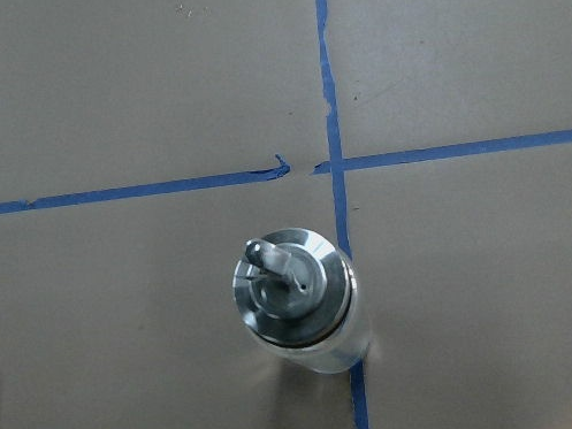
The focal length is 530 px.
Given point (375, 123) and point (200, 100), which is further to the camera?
point (200, 100)

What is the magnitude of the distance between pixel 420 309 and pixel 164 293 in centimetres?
19.4

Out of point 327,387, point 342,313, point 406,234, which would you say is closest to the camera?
point 342,313

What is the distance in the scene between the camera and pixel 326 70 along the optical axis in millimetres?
452

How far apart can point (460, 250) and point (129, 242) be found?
0.258 m

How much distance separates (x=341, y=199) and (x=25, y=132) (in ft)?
0.949

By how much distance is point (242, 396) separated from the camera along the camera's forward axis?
0.381 metres

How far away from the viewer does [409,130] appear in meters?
0.424

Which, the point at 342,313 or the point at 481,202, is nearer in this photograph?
the point at 342,313

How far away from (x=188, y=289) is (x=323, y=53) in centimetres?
22.8

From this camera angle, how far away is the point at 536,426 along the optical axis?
345mm

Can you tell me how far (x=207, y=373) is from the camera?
15.34 inches

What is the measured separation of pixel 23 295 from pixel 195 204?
0.512 ft

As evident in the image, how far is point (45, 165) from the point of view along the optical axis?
467mm

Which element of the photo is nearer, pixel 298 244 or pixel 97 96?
pixel 298 244

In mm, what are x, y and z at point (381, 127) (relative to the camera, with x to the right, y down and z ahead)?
(77, -70, 428)

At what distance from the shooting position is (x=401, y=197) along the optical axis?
0.408m

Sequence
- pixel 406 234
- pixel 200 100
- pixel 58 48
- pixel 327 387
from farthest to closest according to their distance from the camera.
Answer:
1. pixel 58 48
2. pixel 200 100
3. pixel 406 234
4. pixel 327 387

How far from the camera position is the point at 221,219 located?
0.425 m

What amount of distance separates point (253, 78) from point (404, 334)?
246 mm

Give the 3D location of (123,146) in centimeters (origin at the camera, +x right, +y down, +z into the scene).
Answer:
(-13.9, -5.8, 46.0)

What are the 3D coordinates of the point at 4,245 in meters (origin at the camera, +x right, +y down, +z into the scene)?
(-0.236, 0.026, 0.449)

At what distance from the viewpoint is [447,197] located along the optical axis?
1.319ft
